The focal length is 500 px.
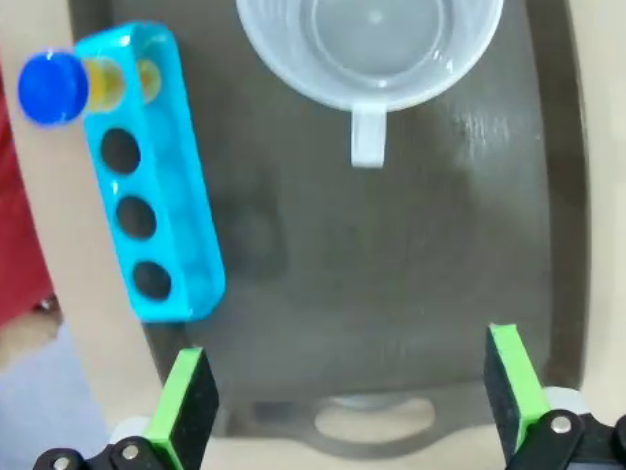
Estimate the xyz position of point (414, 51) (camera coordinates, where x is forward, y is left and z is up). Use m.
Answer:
(0.263, -0.058, 0.103)

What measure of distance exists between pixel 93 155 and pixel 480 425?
0.32 m

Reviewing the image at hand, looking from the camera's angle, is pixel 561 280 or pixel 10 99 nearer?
pixel 561 280

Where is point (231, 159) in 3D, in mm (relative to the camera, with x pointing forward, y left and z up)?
(301, 50, 47)

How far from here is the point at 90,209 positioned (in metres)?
0.33

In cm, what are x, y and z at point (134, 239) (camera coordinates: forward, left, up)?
(26.4, 9.9, -0.3)

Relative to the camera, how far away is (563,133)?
0.826 ft

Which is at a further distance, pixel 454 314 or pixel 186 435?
pixel 454 314

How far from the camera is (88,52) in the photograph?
23.6cm

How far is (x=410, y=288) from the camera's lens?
12.18 inches

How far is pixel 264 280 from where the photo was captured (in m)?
0.32

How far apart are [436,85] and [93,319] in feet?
1.04

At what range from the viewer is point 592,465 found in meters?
0.08

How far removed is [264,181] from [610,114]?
22.0 centimetres

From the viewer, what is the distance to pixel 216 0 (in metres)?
0.27

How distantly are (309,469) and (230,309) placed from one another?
0.16 m

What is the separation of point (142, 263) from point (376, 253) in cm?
14.0

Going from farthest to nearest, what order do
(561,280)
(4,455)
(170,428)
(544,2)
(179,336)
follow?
1. (4,455)
2. (179,336)
3. (561,280)
4. (544,2)
5. (170,428)

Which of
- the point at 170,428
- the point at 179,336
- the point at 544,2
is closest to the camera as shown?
the point at 170,428

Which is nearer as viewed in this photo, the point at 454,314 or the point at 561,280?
the point at 561,280

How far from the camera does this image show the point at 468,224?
291mm

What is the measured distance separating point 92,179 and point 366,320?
0.21 meters

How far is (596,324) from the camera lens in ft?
0.99
